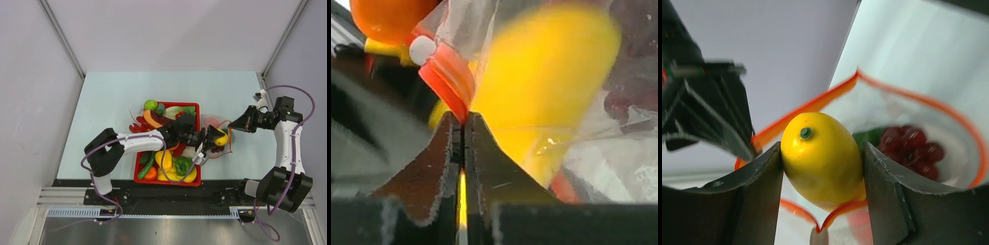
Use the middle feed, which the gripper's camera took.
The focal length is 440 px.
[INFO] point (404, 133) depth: 19.3 cm.
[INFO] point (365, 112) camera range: 19.9 cm.
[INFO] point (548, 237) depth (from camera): 3.4 cm.
